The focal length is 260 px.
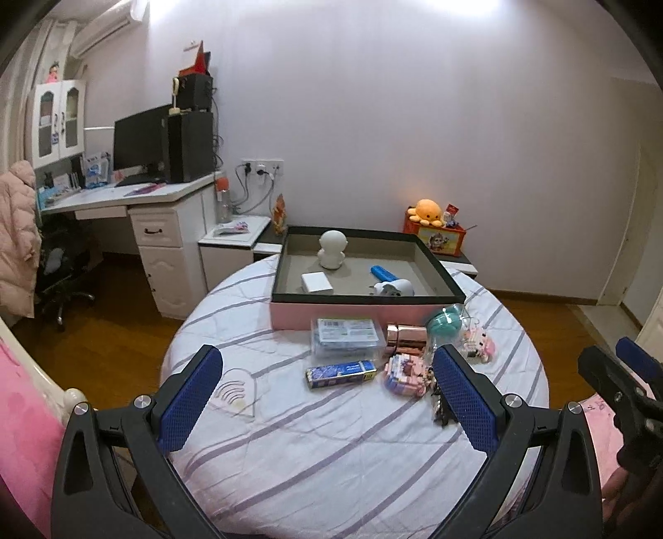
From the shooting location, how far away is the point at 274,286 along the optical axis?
333 millimetres

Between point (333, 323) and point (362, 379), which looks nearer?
point (362, 379)

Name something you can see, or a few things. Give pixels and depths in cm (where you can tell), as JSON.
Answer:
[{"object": "white charger", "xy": [317, 283], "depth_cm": 39.7}, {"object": "copper can", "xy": [406, 338], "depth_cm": 29.4}, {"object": "blue bar", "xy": [342, 373], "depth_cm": 26.9}, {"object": "desk", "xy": [124, 207], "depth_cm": 92.0}, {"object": "blue marker", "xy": [383, 274], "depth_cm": 45.5}, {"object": "clear packet", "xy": [346, 336]}]

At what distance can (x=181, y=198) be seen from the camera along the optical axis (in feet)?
3.282

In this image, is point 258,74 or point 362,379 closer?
point 362,379

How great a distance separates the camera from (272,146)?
50.67 inches

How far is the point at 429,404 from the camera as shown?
244 millimetres

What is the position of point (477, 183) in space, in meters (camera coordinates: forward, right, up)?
(1.308, 0.940, 0.555)

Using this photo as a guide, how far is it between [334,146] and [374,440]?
1.372m

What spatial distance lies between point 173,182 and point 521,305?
2.556m

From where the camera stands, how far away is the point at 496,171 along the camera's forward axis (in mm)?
1251

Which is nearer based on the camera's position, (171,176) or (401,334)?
(401,334)

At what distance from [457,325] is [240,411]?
0.295m

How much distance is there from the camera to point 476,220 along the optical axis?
1425 millimetres

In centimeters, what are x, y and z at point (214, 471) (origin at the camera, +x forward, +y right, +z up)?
(16.5, -10.2, -18.2)

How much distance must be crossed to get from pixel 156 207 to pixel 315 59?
1.109 meters

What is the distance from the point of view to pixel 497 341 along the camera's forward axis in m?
0.331

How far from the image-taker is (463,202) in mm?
1379
